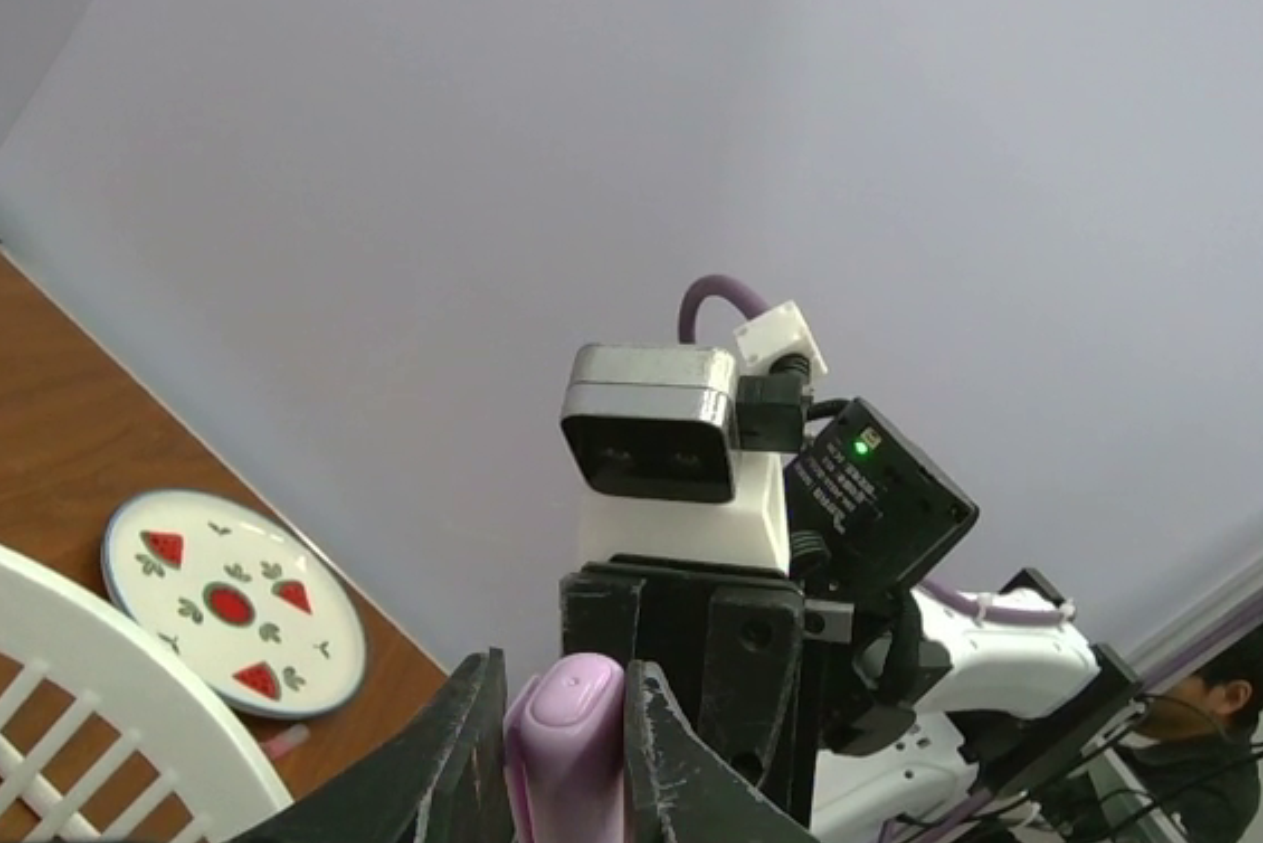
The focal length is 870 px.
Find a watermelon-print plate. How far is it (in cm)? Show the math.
Location: (206, 573)
Edge pixels: (127, 502), (349, 697)
Span in the image = sqrt((349 - 127)^2 + (697 - 502)^2) = 295 px
Real span ≈ 20.6 cm
Distance from the camera = focal length * real span / span in the image = 870 * 20.6 / 295 = 60.8 cm
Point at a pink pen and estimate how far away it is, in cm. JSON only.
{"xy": [564, 718], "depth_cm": 13.6}
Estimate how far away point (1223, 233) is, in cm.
65.4
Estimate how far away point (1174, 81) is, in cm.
63.1
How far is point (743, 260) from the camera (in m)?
0.715
